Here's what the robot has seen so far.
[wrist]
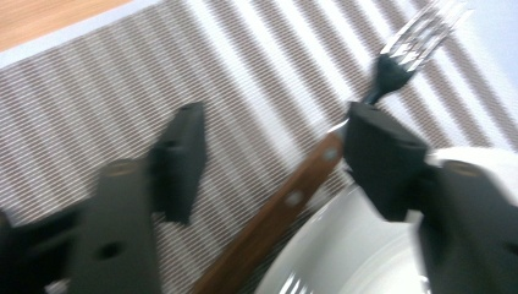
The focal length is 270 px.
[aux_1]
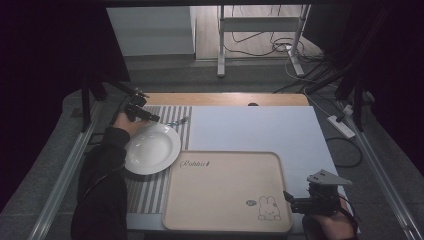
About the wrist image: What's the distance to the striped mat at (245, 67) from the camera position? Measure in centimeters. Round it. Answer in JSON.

{"value_cm": 14}

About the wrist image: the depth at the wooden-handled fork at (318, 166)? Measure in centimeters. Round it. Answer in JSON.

{"value_cm": 13}

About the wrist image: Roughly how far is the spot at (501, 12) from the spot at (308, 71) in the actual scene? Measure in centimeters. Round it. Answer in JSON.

{"value_cm": 14}

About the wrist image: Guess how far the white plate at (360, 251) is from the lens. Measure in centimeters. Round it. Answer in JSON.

{"value_cm": 13}

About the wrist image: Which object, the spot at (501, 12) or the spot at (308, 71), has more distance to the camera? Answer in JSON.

{"value": "spot at (501, 12)"}

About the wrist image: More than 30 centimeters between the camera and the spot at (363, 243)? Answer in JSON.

{"value": false}

